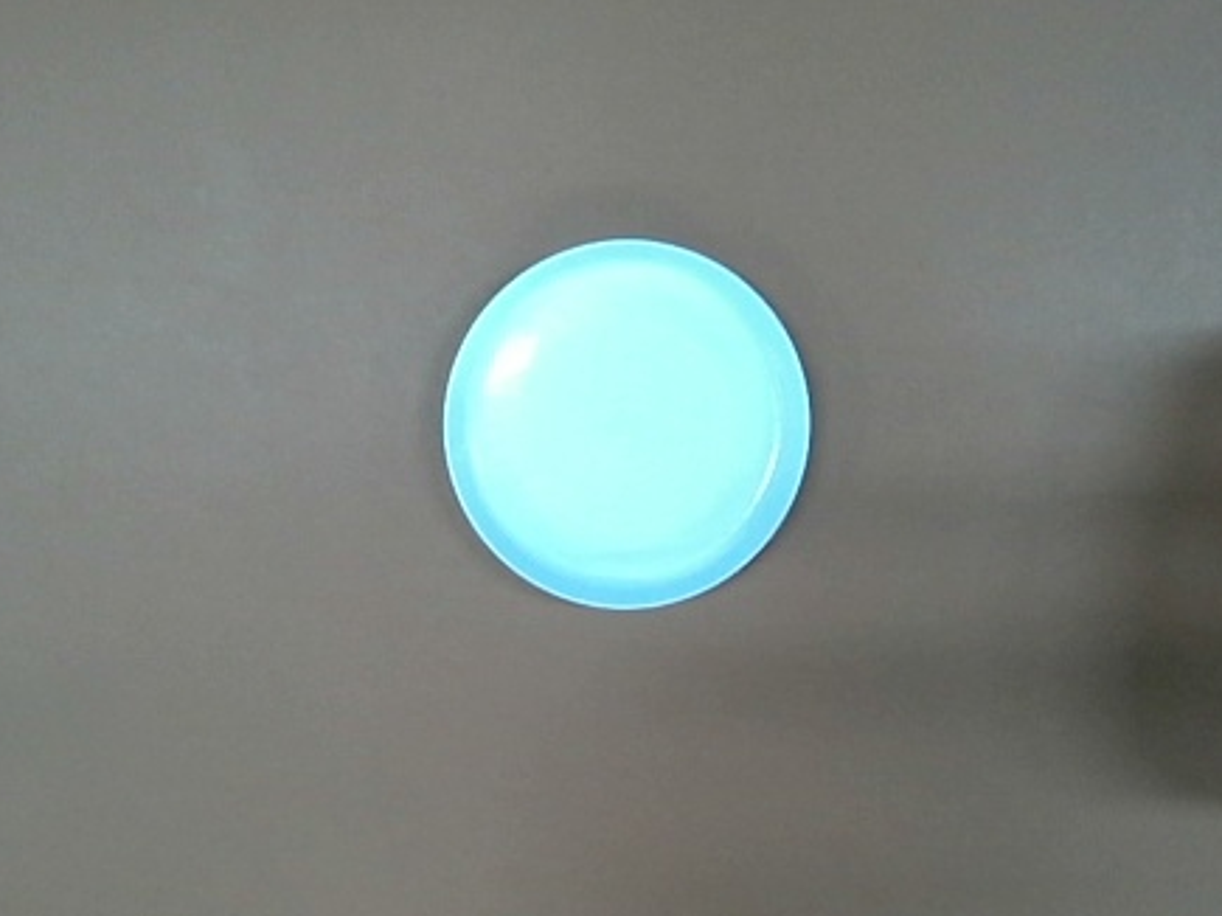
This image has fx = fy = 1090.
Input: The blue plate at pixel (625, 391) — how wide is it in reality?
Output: 18.6 cm.
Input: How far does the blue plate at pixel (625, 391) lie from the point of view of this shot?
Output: 56.2 cm.
